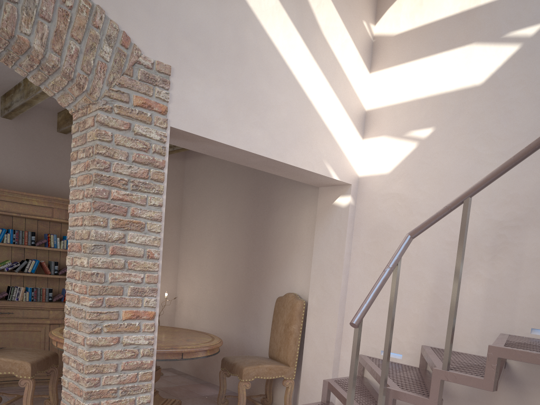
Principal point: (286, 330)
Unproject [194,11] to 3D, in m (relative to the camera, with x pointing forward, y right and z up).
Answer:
(2.94, -0.56, 1.96)

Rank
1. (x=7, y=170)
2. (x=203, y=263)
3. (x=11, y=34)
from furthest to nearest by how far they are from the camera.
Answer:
(x=203, y=263), (x=7, y=170), (x=11, y=34)

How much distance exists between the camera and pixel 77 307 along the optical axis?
287 centimetres

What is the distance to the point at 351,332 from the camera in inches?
170

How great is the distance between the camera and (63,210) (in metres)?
5.00

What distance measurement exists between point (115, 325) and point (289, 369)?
2064mm

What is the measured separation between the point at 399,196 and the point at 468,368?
1.72 metres

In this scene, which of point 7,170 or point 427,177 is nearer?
point 427,177

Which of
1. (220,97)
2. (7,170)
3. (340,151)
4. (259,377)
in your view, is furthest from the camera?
(7,170)

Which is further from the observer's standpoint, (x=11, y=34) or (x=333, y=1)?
(x=333, y=1)

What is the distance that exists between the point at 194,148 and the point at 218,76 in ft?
1.70

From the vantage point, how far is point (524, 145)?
10.6 ft

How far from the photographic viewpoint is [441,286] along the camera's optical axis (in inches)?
145

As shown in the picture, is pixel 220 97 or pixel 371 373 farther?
pixel 371 373

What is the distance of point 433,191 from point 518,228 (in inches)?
28.8

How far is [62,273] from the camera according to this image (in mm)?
5351

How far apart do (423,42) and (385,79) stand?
0.39 m

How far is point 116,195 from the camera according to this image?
276 cm

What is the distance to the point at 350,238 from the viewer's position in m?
4.28

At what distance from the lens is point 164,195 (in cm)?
298

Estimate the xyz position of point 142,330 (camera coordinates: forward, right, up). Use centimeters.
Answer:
(299, -90, 0)

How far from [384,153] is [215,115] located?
62.0 inches

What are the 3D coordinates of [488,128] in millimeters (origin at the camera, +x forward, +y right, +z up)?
(3411, 1440, 1440)
